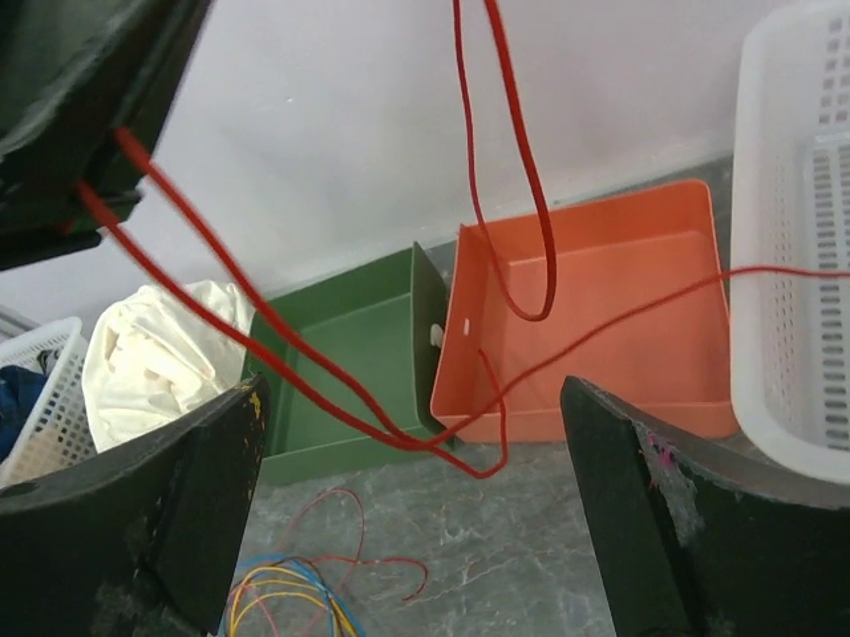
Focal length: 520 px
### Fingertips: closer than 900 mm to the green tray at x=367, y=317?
yep

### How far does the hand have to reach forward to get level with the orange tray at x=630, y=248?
around 251 mm

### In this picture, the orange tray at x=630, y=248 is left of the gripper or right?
right

